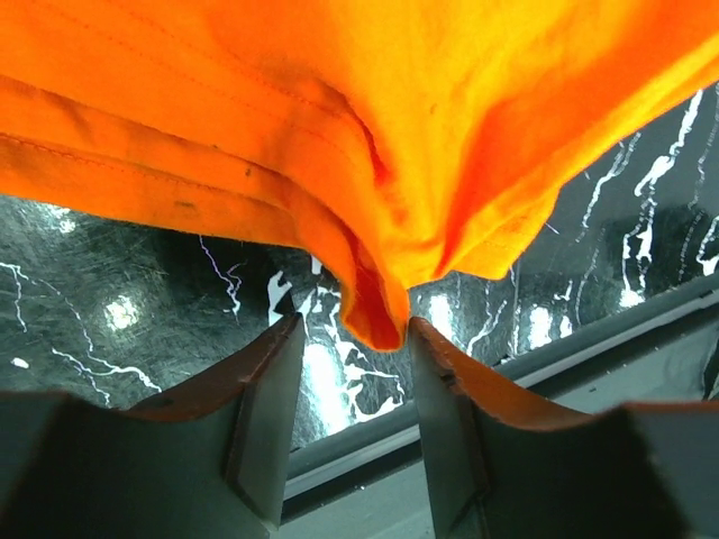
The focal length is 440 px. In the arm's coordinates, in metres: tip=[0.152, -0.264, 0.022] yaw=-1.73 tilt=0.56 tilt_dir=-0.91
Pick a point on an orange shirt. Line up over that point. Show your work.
Orange shirt: pixel (393, 101)
Going straight down, the gripper lands at: (355, 330)
Error right in the image ≈ 0.004 m
Error up in the image ≈ 0.074 m
Image right, in the arm's axes = (cos(yaw), sin(yaw)) = (cos(-1.73), sin(-1.73)) = (-0.159, -0.987)
Image up, in the arm's axes = (-sin(yaw), cos(yaw)) = (0.987, -0.159)
Move = error right × image right + error up × image up = 0.004 × (-0.159, -0.987) + 0.074 × (0.987, -0.159) = (0.072, -0.016) m
New position = tip + move = (0.152, -0.264) + (0.072, -0.016) = (0.224, -0.280) m
Length of the move = √(0.072² + (-0.016)²) = 0.074 m
Already lined up (within 0.02 m)? 0.074 ≥ 0.02, so no
